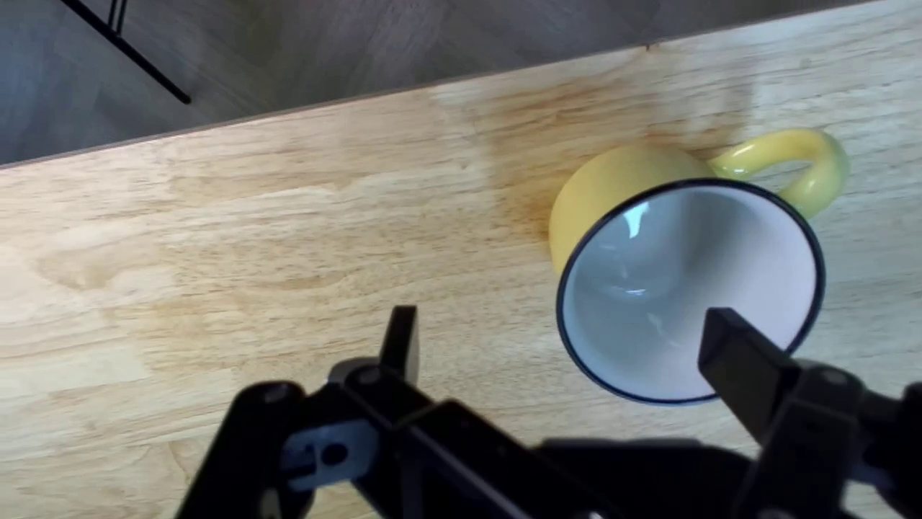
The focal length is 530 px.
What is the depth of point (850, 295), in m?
0.288
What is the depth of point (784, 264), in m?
0.206
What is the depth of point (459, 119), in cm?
25.8
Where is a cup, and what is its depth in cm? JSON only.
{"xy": [678, 280], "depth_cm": 27.5}
